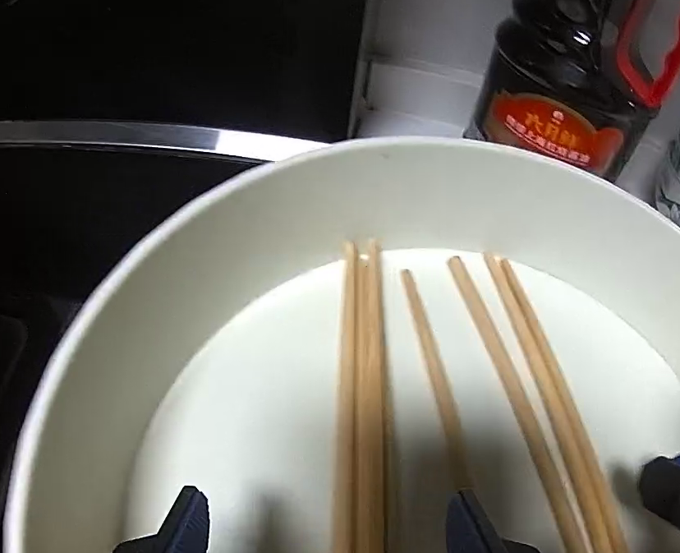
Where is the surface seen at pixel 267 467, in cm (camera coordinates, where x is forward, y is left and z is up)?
(16.4, 2.5, -6.5)

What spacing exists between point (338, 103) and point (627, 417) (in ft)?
0.745

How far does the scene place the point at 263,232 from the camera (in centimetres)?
18.7

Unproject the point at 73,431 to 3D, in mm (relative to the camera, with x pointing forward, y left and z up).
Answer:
(123, 75, -41)

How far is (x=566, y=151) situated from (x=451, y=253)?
0.089m

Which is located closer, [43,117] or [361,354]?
[361,354]

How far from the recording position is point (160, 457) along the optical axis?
6.33 inches

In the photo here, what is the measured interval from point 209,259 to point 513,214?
0.439 feet

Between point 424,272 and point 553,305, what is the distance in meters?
0.064

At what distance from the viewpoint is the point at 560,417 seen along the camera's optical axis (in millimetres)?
185

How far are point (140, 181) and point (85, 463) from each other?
0.679ft

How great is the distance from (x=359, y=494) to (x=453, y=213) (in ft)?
0.414

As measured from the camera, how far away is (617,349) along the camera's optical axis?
0.213 meters

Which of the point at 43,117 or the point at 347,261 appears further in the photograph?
the point at 43,117

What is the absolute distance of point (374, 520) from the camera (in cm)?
15.2

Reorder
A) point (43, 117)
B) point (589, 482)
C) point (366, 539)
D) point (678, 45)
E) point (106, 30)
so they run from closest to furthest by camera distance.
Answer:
1. point (366, 539)
2. point (589, 482)
3. point (678, 45)
4. point (106, 30)
5. point (43, 117)

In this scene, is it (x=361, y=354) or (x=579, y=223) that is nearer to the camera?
(x=361, y=354)

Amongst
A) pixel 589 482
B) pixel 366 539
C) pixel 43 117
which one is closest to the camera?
pixel 366 539

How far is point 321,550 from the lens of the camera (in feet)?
0.482

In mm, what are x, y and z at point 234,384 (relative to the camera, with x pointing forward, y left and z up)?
(182, 39, -40)

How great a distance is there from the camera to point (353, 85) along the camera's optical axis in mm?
277

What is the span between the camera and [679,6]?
249mm

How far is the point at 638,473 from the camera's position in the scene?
175mm
